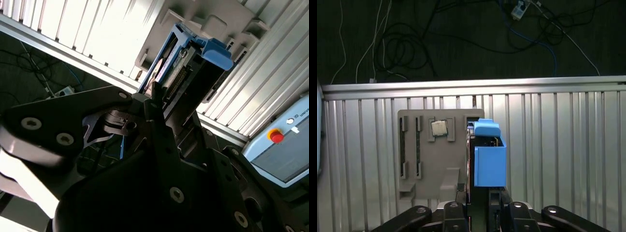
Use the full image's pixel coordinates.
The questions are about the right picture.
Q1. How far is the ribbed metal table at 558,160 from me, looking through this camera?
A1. Relative to the camera, the ribbed metal table at 558,160 sits at a depth of 47.3 cm.

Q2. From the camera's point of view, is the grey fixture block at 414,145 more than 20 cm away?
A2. yes

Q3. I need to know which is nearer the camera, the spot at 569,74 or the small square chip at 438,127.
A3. Between the spot at 569,74 and the small square chip at 438,127, the lens is nearest to the small square chip at 438,127.

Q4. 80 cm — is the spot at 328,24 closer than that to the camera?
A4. no

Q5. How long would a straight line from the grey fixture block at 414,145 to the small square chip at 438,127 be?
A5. The estimated distance from the small square chip at 438,127 to the grey fixture block at 414,145 is 7.5 cm.

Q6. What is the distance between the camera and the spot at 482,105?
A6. Looking through the camera, the spot at 482,105 is about 46.8 cm away.

